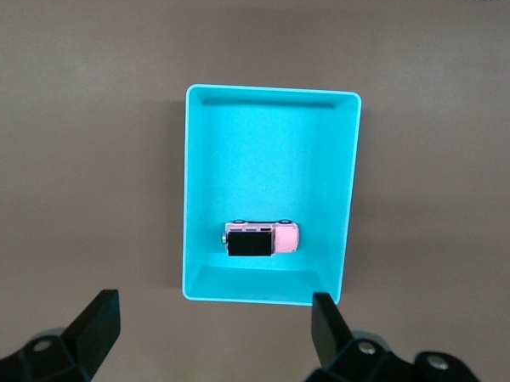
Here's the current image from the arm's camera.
Before approaching the turquoise bin at <270, 152>, the arm must first move 6.7 cm to the right and 5.9 cm up.
Distance from the claw tips to the pink jeep toy at <246, 238> is estimated at 37.4 cm.
